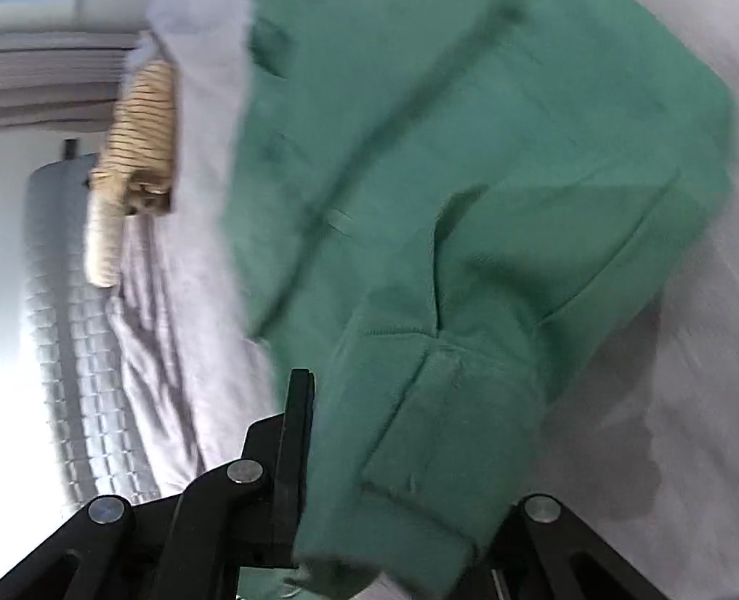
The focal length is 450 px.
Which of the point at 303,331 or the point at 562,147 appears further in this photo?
the point at 303,331

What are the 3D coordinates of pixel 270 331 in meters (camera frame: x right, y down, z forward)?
(-0.118, 0.039, 0.532)

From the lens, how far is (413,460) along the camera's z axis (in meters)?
0.073

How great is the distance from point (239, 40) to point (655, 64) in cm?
57.4

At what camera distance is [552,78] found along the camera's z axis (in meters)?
0.192

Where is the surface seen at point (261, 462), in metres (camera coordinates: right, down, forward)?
(-0.022, 0.034, 0.088)

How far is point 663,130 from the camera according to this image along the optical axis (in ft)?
0.470

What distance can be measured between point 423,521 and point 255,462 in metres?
0.037

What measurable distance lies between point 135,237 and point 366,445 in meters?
1.249

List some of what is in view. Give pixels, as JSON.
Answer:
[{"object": "garment", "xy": [461, 181]}]

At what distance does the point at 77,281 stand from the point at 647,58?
1.718 m

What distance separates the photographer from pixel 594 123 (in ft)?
0.574

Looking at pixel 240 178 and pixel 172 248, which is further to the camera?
pixel 172 248

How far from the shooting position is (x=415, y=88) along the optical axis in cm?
27.4

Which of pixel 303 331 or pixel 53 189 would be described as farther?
pixel 53 189

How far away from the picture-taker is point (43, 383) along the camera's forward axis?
119.5cm

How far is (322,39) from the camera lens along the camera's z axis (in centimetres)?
35.1

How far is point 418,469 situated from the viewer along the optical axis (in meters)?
0.073
